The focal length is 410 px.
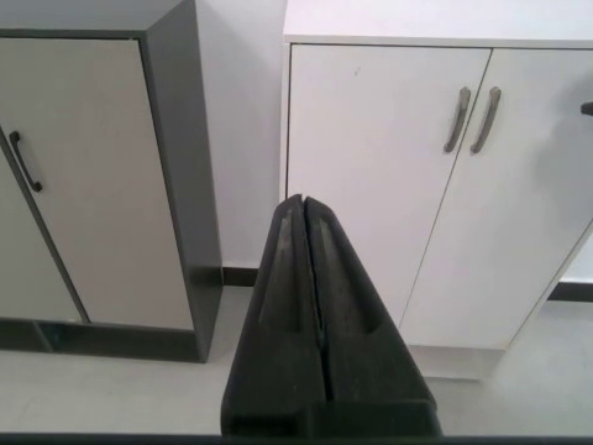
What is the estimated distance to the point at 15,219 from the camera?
0.68 metres

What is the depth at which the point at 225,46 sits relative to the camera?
2.457 feet

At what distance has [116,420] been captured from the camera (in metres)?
0.85

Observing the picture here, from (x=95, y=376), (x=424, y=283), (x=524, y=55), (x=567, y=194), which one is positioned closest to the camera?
(x=524, y=55)

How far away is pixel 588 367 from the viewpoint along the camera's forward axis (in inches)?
39.63

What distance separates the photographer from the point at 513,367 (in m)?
0.99

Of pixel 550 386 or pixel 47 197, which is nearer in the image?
pixel 47 197

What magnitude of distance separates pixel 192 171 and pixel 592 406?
0.98 m

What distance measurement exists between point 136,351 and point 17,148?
0.54m

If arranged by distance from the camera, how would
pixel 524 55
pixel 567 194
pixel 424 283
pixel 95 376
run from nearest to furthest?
1. pixel 524 55
2. pixel 567 194
3. pixel 424 283
4. pixel 95 376

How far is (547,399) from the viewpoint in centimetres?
94.3

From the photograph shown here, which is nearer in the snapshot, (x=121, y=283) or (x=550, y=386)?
(x=121, y=283)

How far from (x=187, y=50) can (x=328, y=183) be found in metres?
0.32

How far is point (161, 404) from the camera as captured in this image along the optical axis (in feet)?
2.89

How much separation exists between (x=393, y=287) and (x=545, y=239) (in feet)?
0.82

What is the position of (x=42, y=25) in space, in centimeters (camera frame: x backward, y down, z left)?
(-50.0, -24.7, 31.9)

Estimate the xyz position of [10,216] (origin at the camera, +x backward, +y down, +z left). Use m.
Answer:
(-0.673, -0.010, 0.489)

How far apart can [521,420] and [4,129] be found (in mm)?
1106

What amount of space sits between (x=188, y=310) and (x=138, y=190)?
0.30 metres

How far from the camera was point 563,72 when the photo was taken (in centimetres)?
51.0

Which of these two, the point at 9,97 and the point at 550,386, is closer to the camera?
the point at 9,97

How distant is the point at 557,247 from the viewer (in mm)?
686

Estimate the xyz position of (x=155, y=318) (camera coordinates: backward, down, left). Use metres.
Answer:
(-0.838, 0.198, 0.296)
